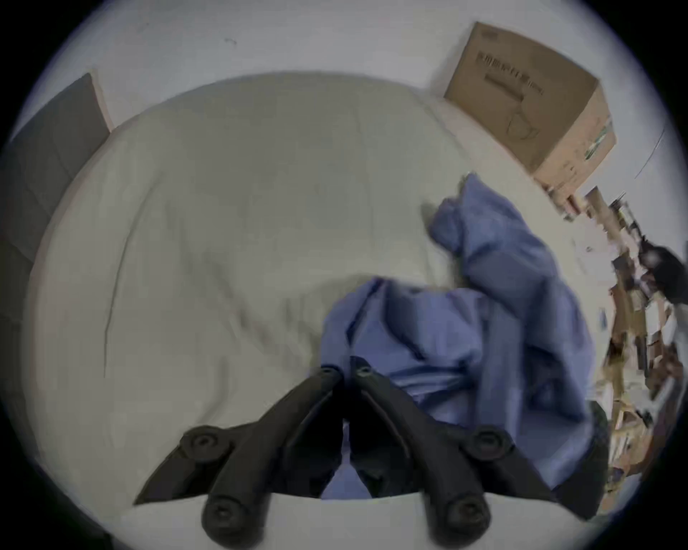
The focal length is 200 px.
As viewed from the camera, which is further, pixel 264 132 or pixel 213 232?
pixel 264 132

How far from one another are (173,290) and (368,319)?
6.14 inches

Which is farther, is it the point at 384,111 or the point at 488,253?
the point at 384,111

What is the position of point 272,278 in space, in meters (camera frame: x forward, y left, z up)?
(0.147, 0.053, -0.002)

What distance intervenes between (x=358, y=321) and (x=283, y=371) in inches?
2.42

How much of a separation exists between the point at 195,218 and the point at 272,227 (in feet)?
0.270

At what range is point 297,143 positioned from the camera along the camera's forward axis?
22.6cm

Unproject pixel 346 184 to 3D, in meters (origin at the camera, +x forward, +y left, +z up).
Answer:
(0.201, -0.003, 0.096)

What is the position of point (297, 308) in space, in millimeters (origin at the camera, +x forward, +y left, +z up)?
(141, 33, -23)

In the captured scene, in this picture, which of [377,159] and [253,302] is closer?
[253,302]

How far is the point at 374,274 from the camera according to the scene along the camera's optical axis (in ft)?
0.531

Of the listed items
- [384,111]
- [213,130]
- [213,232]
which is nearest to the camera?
[213,232]

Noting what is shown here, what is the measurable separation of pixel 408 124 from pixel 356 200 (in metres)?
0.280

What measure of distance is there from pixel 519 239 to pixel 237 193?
0.362 metres

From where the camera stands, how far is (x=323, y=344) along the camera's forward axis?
129mm

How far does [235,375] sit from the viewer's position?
11.3cm

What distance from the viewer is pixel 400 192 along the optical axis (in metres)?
0.210

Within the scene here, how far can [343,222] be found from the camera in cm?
17.8

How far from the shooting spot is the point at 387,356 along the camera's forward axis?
0.138 meters

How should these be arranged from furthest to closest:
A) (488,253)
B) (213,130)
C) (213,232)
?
1. (213,130)
2. (488,253)
3. (213,232)

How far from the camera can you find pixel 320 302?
14.5cm

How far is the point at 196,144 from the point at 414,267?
0.342m

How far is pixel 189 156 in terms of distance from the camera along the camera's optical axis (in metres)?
0.196
